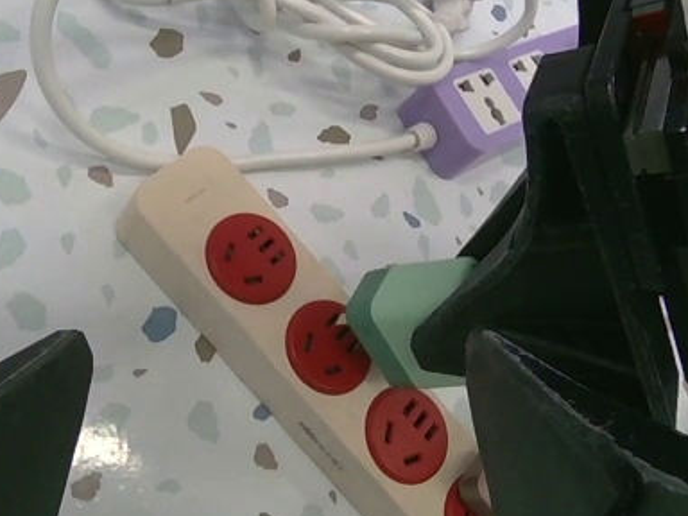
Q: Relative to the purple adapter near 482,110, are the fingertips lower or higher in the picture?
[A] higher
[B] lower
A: [B]
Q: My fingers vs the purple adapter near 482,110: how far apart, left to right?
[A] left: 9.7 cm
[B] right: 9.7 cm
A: [B]
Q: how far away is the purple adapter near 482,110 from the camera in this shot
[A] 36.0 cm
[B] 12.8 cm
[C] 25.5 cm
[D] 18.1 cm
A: [A]
